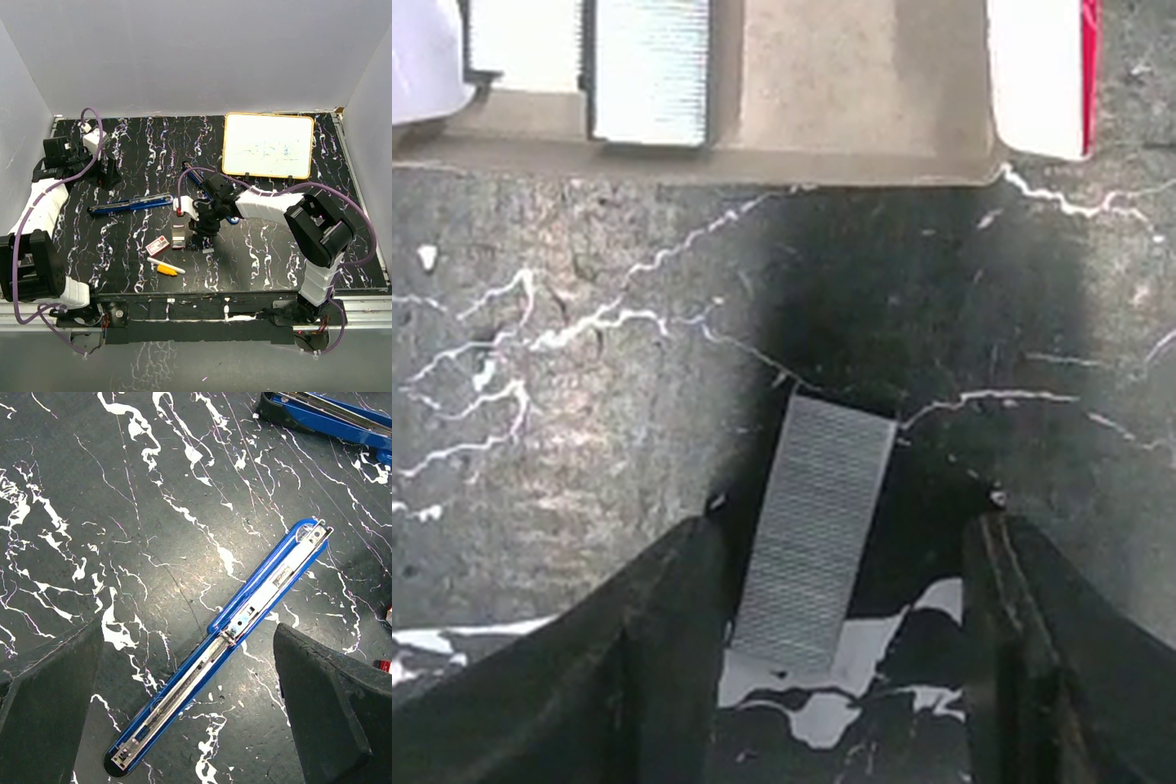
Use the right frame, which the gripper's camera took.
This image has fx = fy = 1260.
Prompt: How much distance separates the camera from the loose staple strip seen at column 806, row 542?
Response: around 153 millimeters

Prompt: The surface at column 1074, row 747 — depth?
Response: around 78 millimeters

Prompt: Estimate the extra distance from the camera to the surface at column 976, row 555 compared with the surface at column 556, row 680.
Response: around 53 millimeters

